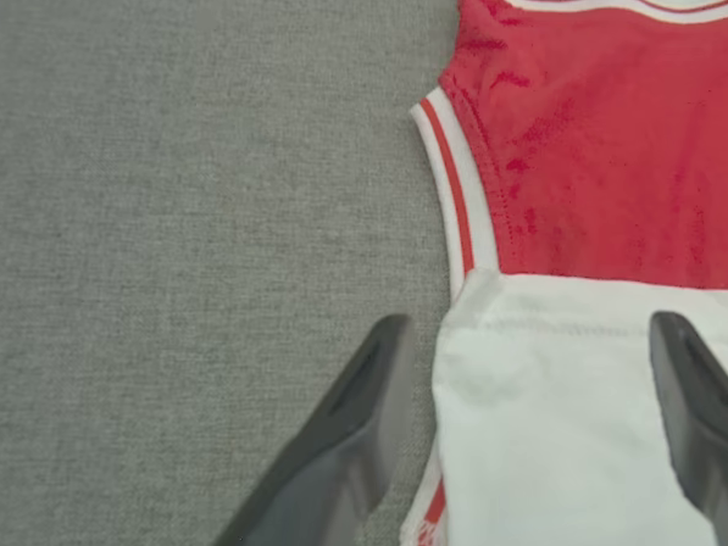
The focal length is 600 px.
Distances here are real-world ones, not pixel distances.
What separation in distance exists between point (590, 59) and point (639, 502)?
0.17 metres

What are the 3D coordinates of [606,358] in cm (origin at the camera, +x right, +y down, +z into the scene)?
(7.0, 2.5, 16.3)

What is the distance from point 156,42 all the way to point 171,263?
0.09m

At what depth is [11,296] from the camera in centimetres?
18.7

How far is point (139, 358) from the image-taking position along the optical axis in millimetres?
178

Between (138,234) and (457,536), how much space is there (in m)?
0.13

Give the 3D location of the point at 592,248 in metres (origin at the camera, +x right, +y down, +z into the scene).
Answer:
(0.074, -0.009, 0.184)

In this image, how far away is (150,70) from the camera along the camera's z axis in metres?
0.23

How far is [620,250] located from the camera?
184 mm

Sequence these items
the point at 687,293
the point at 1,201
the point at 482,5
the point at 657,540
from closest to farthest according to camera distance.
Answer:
1. the point at 657,540
2. the point at 687,293
3. the point at 1,201
4. the point at 482,5

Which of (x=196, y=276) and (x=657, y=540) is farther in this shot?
(x=196, y=276)

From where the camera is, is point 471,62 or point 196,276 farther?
point 471,62

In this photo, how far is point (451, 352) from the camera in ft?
0.54

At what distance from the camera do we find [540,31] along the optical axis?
22.6 centimetres

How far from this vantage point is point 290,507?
0.07m

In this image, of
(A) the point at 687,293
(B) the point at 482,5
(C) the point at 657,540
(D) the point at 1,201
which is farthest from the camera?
(B) the point at 482,5

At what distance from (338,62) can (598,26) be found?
10.5cm

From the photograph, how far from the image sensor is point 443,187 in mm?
196

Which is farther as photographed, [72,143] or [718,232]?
[72,143]

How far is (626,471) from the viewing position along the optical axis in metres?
0.15

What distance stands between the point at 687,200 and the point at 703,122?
1.65 inches

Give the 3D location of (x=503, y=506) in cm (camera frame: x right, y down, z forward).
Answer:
(3.4, 5.9, 14.5)

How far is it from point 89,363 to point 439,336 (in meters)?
0.09
